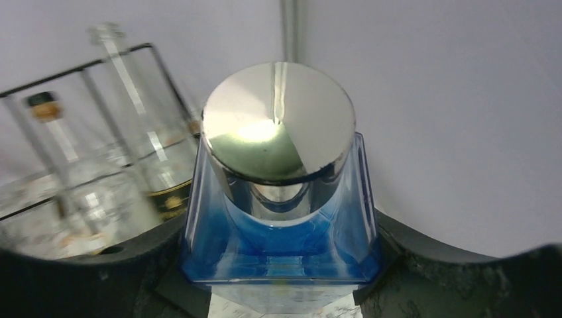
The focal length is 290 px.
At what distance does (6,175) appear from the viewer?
0.495 meters

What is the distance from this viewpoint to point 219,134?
0.070 m

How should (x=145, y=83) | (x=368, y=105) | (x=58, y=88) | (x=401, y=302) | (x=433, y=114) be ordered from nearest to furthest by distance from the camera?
1. (x=401, y=302)
2. (x=433, y=114)
3. (x=145, y=83)
4. (x=368, y=105)
5. (x=58, y=88)

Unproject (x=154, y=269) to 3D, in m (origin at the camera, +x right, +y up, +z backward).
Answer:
(-0.032, -0.027, -0.071)

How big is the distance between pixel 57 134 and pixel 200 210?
0.986ft

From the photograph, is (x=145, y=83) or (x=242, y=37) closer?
(x=145, y=83)

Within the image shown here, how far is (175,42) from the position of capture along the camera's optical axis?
445 mm

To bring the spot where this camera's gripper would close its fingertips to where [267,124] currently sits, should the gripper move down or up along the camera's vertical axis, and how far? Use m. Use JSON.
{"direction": "up", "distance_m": 0.028}

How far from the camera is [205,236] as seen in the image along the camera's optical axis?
0.088m

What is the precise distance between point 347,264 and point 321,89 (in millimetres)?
50

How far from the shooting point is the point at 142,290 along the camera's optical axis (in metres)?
0.065

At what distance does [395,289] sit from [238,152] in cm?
5.6

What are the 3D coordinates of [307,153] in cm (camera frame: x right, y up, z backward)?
(0.6, 0.2, -6.8)

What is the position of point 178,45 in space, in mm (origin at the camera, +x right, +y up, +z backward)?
(-166, 185, -451)

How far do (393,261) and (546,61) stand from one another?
0.196 metres

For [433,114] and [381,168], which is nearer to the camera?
[433,114]

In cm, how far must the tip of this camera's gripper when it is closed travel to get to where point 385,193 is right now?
34.0

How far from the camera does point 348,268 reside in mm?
82

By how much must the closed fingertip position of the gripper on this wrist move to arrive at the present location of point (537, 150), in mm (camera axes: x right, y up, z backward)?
(189, 27, -61)

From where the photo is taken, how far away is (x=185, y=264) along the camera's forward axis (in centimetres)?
8.4

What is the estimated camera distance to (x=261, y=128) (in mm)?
70

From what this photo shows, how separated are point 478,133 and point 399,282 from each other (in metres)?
0.233

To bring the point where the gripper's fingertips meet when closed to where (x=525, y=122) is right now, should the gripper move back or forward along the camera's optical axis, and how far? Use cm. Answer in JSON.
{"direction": "forward", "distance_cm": 6.0}

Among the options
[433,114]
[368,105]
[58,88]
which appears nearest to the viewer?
[433,114]

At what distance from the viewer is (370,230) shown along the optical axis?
9.2 cm

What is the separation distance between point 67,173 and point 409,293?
0.357 metres
